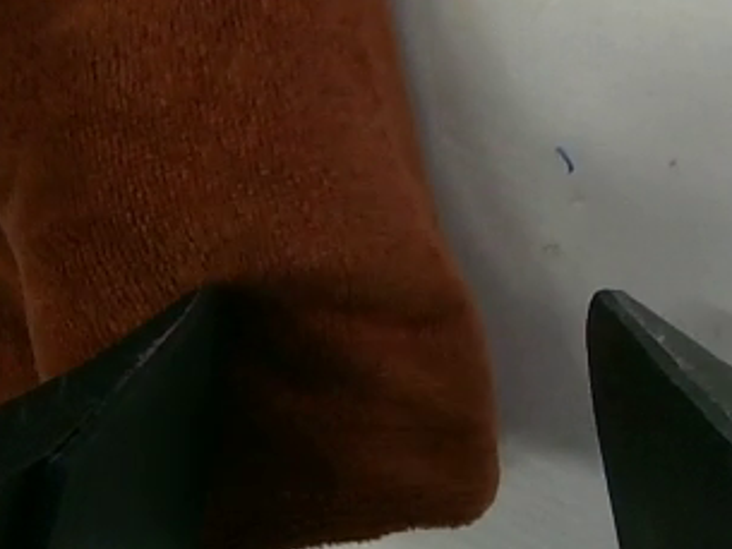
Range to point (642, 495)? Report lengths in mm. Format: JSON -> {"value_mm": 121}
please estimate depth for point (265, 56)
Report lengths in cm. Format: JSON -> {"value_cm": 15}
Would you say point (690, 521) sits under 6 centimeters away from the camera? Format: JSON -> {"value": false}
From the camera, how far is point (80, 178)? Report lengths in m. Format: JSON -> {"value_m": 0.16}
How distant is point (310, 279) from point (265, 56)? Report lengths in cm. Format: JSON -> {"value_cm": 4}
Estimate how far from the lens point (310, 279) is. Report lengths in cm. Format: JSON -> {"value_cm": 15}
